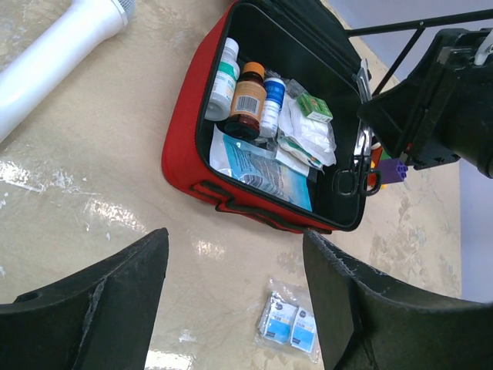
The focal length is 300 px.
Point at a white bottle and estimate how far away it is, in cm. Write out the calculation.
Pixel: (218, 112)
Endpoints: (215, 121), (237, 44)
Span in the image = sqrt((237 - 215)^2 + (121 - 44)^2) = 80 px
Actual span ≈ 10.2 cm
Distance from the camera = focal length * actual span / span in the image = 300 * 10.2 / 80 = 38.2 cm
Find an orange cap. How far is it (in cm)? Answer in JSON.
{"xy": [250, 67], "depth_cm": 38.5}
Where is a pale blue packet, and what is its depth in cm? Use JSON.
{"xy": [245, 162], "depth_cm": 35.9}
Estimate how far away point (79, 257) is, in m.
0.271
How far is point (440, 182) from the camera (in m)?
0.766
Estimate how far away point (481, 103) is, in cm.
18.9
